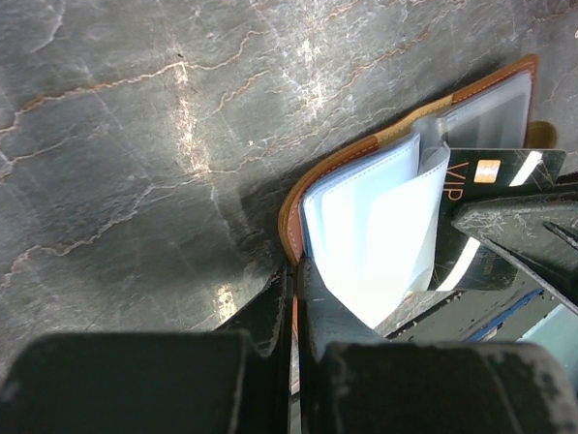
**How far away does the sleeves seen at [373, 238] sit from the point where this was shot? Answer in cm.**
~16.0 centimeters

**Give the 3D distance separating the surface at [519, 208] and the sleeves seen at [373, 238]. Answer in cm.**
~6.2 centimeters

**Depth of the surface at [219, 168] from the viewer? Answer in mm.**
~121 millimeters

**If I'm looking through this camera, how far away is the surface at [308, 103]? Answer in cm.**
~12.9 centimeters

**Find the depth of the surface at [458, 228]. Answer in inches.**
~6.6 inches

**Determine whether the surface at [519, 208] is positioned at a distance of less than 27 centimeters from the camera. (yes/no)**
yes

